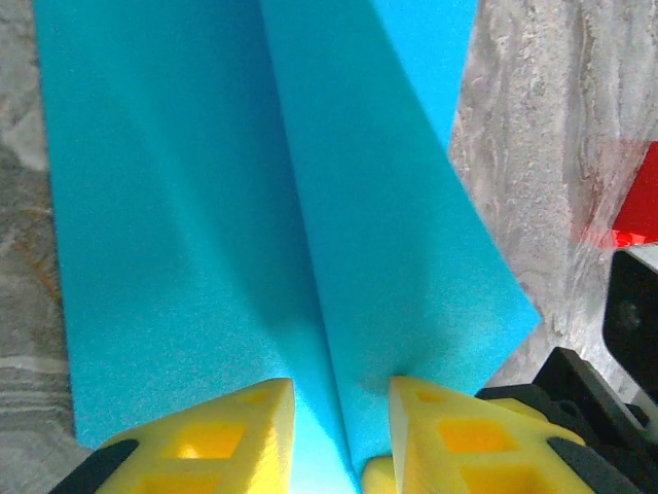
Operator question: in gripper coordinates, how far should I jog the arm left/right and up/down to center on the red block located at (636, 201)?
21.1 cm to the right / 2.1 cm down
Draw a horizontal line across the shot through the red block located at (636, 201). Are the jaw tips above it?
No
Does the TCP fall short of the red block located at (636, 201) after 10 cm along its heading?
Yes
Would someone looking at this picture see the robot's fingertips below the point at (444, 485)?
No
